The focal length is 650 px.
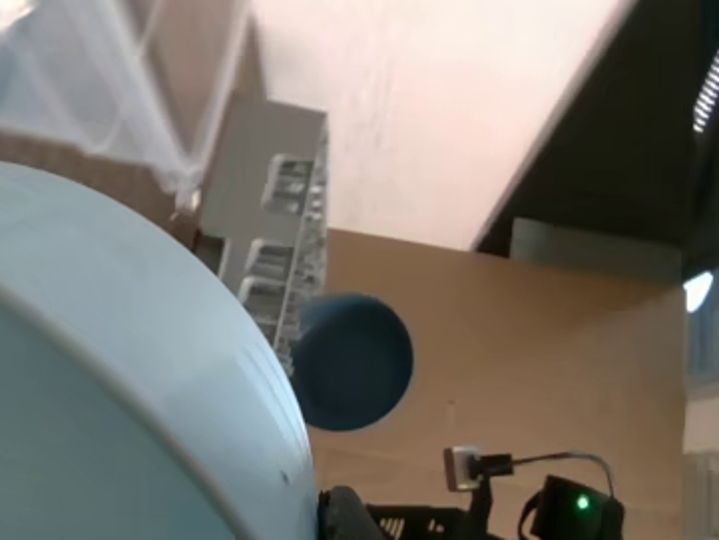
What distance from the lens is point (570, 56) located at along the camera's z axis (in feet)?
2.267

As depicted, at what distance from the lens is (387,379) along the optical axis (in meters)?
0.895

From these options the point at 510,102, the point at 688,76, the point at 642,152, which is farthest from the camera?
the point at 642,152

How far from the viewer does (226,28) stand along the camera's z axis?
9.60 inches

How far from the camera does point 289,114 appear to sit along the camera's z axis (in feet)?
2.191

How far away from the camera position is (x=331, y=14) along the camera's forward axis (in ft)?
2.188

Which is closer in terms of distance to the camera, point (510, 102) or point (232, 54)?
point (232, 54)

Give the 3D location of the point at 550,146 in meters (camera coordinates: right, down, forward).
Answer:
(0.245, -0.159, 0.866)

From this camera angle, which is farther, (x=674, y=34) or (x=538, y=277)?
(x=538, y=277)

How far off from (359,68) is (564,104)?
0.790 feet

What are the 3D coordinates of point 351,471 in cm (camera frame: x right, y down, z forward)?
(-1.6, 35.3, 113.0)

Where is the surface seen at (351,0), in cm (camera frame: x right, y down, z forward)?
(-0.9, -26.5, 64.5)

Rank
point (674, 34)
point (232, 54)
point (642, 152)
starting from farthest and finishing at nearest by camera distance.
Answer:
point (642, 152), point (674, 34), point (232, 54)

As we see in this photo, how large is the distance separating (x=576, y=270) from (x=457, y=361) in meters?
0.281

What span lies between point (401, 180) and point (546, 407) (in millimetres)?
492

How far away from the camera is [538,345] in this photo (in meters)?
1.192

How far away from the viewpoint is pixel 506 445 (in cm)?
114.9

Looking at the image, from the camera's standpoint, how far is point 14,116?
0.211 meters

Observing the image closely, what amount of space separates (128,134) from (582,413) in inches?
43.98

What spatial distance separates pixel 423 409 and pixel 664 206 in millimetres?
506

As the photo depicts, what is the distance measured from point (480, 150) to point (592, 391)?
1.748 feet

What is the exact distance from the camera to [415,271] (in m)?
1.215

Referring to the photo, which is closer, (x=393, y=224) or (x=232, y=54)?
(x=232, y=54)
